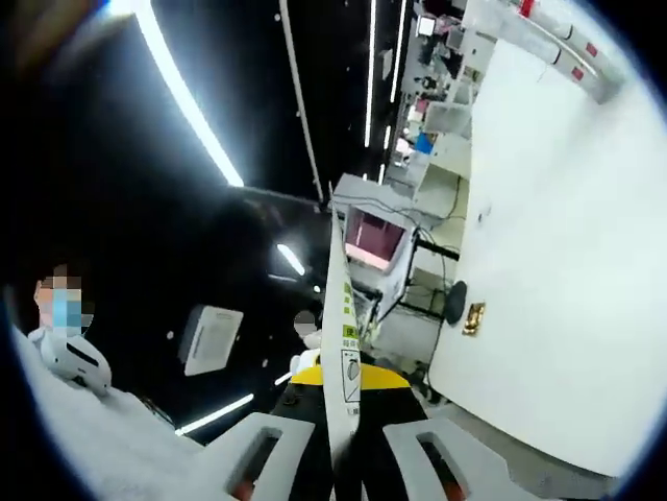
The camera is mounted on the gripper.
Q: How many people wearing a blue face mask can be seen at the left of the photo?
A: Just one.
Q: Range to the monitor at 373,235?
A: 0.81 meters
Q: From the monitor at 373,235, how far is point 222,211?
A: 2.08 meters
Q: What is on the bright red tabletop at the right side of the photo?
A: The tabletop on the right is white, not bright red, and a small gold-coloured item lies near its edge.
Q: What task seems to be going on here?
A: The gripper seems to be holding up a thin, flat item with green printing on it.
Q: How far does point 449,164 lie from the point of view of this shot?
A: 2.48 meters
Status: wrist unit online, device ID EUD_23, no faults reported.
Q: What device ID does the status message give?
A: The device ID given is EUD_23.
